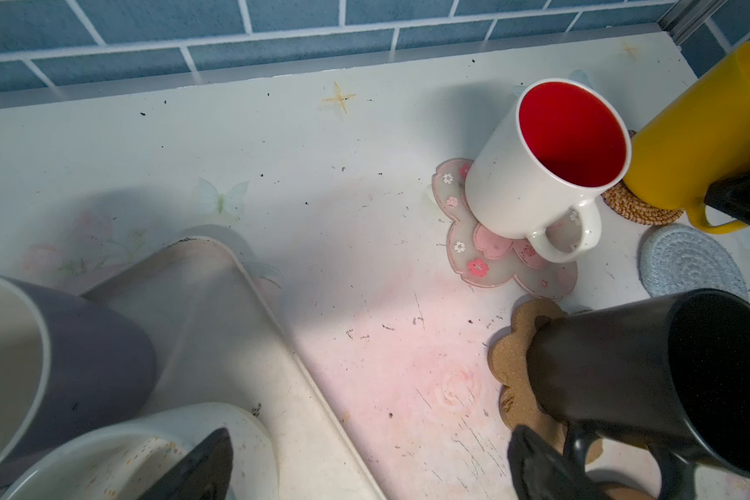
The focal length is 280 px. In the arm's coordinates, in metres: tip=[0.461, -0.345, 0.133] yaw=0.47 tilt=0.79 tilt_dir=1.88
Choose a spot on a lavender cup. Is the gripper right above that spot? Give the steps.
Lavender cup: at (88, 354)
Spot straight below the gripper: (345, 395)
Offset right in the image ≈ -0.130 m
Offset up in the image ≈ 0.025 m
Image right, in the arm's axes = (cos(yaw), sin(yaw)) = (cos(0.47), sin(0.47)) = (0.892, 0.453)
Image up, in the arm's axes = (-sin(yaw), cos(yaw)) = (-0.453, 0.892)
Move = offset right × image right + offset up × image up = -0.130 × (0.892, 0.453) + 0.025 × (-0.453, 0.892) = (-0.127, -0.037) m
Target = tip + move = (0.461, -0.345) + (-0.127, -0.037) = (0.334, -0.382) m
Length of the move = √((-0.127)² + (-0.037)²) = 0.132 m
Lined up (within 0.02 m)? 0.132 ≥ 0.02, so no
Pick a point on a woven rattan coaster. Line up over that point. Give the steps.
Woven rattan coaster: at (640, 212)
Spot straight below the gripper: (345, 395)
Offset right in the image ≈ 0.288 m
Offset up in the image ≈ 0.152 m
Image right, in the arm's axes = (cos(yaw), sin(yaw)) = (cos(0.47), sin(0.47)) = (0.892, 0.453)
Image up, in the arm's axes = (-sin(yaw), cos(yaw)) = (-0.453, 0.892)
Move = offset right × image right + offset up × image up = 0.288 × (0.892, 0.453) + 0.152 × (-0.453, 0.892) = (0.188, 0.266) m
Target = tip + move = (0.461, -0.345) + (0.188, 0.266) = (0.649, -0.079) m
Length of the move = √(0.188² + 0.266²) = 0.326 m
Lined up to begin with (within 0.02 m)? 0.326 ≥ 0.02, so no
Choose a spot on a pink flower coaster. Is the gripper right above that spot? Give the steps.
Pink flower coaster: at (491, 261)
Spot straight below the gripper: (345, 395)
Offset right in the image ≈ 0.127 m
Offset up in the image ≈ 0.099 m
Image right, in the arm's axes = (cos(yaw), sin(yaw)) = (cos(0.47), sin(0.47)) = (0.892, 0.453)
Image up, in the arm's axes = (-sin(yaw), cos(yaw)) = (-0.453, 0.892)
Move = offset right × image right + offset up × image up = 0.127 × (0.892, 0.453) + 0.099 × (-0.453, 0.892) = (0.068, 0.146) m
Target = tip + move = (0.461, -0.345) + (0.068, 0.146) = (0.529, -0.199) m
Length of the move = √(0.068² + 0.146²) = 0.161 m
Lined up (within 0.02 m)? 0.161 ≥ 0.02, so no
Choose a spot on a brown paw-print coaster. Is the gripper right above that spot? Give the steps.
Brown paw-print coaster: at (511, 363)
Spot straight below the gripper: (345, 395)
Offset right in the image ≈ 0.131 m
Offset up in the image ≈ 0.020 m
Image right, in the arm's axes = (cos(yaw), sin(yaw)) = (cos(0.47), sin(0.47)) = (0.892, 0.453)
Image up, in the arm's axes = (-sin(yaw), cos(yaw)) = (-0.453, 0.892)
Move = offset right × image right + offset up × image up = 0.131 × (0.892, 0.453) + 0.020 × (-0.453, 0.892) = (0.108, 0.077) m
Target = tip + move = (0.461, -0.345) + (0.108, 0.077) = (0.569, -0.268) m
Length of the move = √(0.108² + 0.077²) = 0.133 m
Lined up (within 0.02 m)? 0.133 ≥ 0.02, so no
